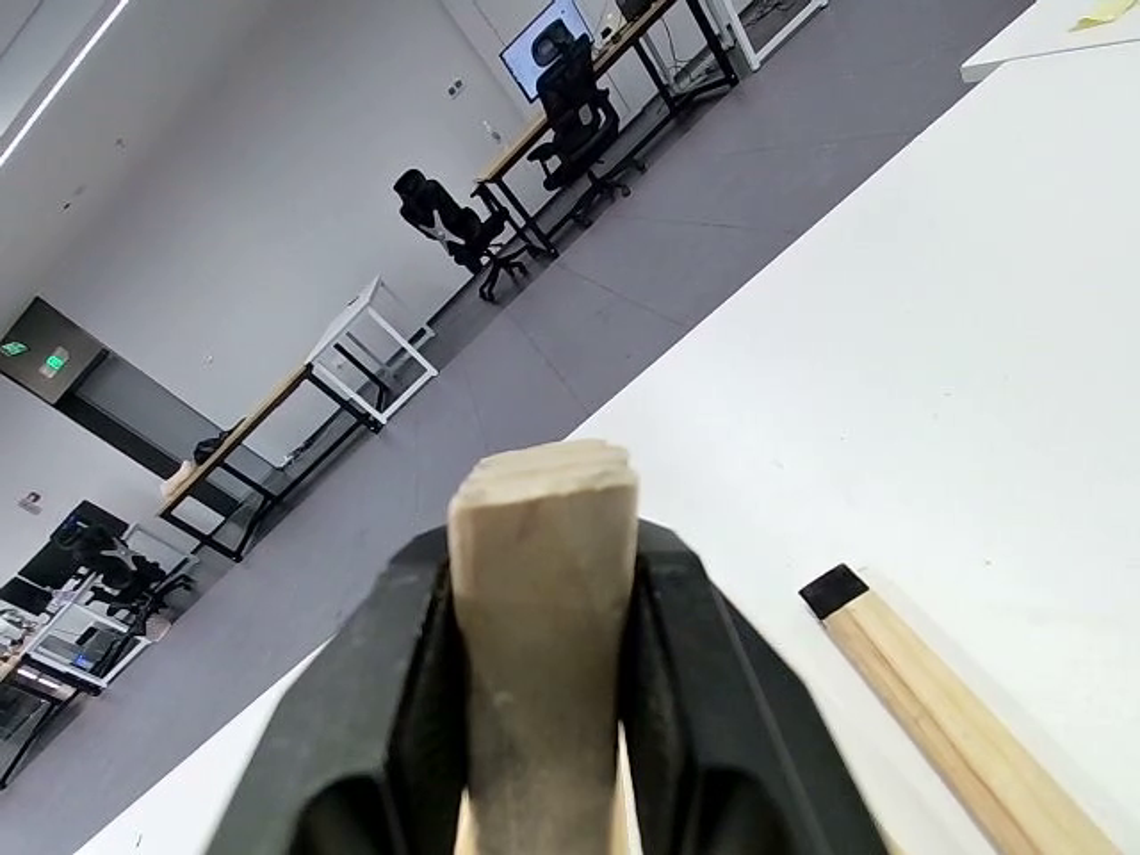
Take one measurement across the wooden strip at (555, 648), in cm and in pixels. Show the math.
Physical size ≈ 2.0 cm
Endpoints: (467, 648), (618, 648)
Size in pixels = 618 - 467 = 151 px
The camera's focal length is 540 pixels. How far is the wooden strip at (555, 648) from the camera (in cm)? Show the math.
Distance from the camera = focal length * physical size / size in pixels = 540 * 2.0 / 151 = 7.2 cm
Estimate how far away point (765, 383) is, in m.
0.364
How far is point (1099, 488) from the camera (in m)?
0.202
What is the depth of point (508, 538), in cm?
6.7
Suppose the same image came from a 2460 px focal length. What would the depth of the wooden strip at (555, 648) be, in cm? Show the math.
Distance from the camera = focal length * physical size / size in pixels = 2460 * 2.0 / 151 = 32.6 cm
